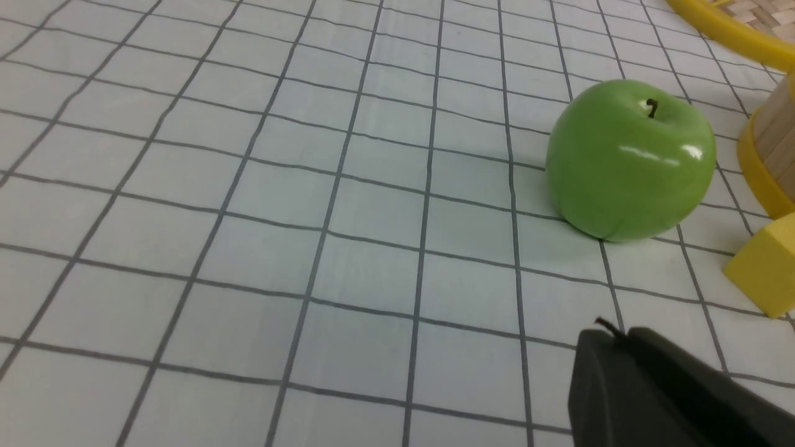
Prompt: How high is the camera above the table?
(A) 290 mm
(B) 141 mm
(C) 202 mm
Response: C

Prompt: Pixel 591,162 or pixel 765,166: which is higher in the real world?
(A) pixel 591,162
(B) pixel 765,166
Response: A

